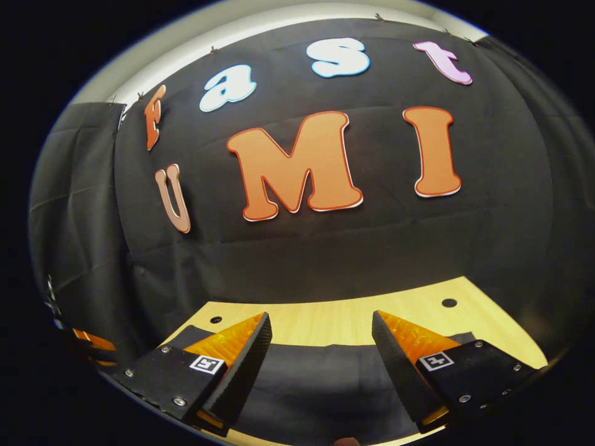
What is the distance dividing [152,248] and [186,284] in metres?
0.23

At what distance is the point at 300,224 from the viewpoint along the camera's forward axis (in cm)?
57.6

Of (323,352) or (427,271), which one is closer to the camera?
(323,352)

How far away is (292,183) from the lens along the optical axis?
0.54 metres

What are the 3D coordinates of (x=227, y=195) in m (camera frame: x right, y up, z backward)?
(-0.221, 0.098, -0.589)

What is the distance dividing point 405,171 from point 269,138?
0.39 metres

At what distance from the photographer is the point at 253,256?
636 millimetres

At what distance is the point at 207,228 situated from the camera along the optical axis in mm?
639

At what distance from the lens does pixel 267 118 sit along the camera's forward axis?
0.49 metres

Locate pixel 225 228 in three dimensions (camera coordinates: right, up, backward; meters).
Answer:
(-0.236, -0.018, -0.624)

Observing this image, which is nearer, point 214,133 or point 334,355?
point 334,355

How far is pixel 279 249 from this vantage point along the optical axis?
2.012ft

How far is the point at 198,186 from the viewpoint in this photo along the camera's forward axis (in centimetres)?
59.6

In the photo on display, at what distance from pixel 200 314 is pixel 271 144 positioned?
0.71 metres

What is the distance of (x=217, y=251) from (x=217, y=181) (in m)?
0.27

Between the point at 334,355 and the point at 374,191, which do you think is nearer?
the point at 334,355

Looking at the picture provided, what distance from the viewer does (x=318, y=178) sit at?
519 millimetres

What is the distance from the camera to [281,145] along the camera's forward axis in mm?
507

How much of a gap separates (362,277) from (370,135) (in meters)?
0.50

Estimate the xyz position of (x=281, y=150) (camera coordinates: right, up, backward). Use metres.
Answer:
(-0.046, 0.221, -0.505)

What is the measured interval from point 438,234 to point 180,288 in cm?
101.7
